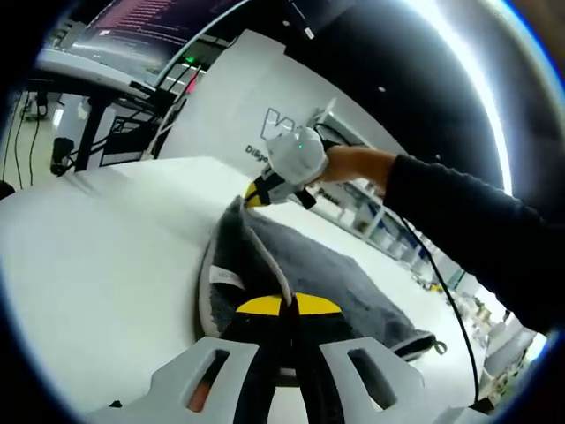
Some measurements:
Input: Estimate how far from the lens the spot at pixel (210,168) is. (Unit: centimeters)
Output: 64.4 centimeters.
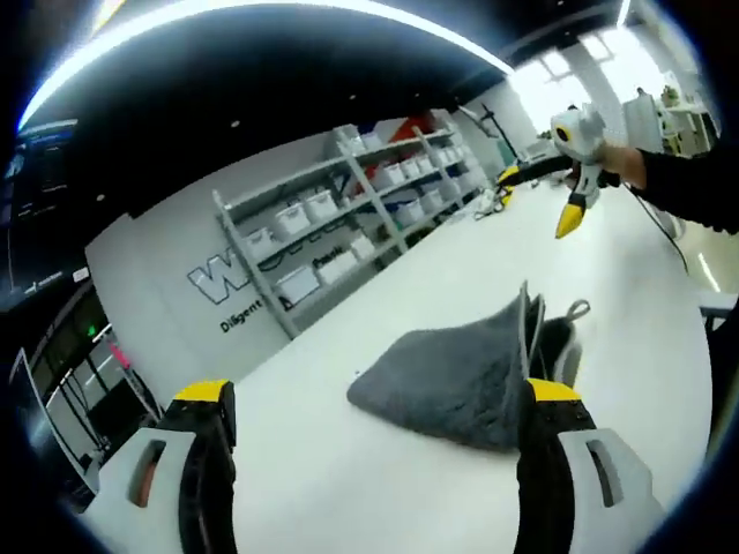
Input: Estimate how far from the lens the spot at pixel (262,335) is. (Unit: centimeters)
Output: 239.7 centimeters.
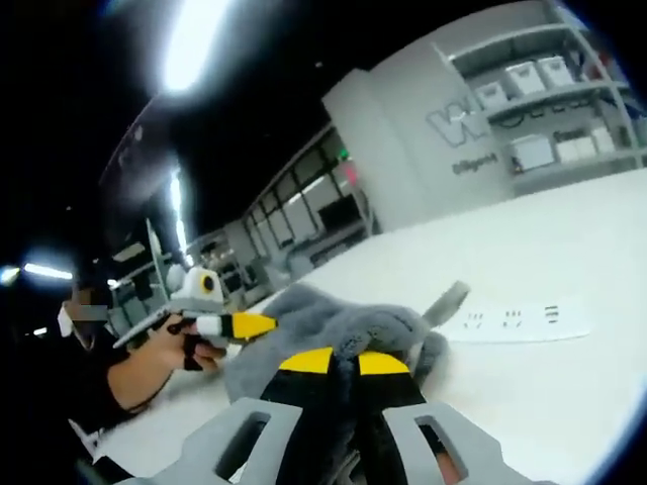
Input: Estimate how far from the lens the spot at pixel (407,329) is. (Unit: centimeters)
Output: 11.4 centimeters.
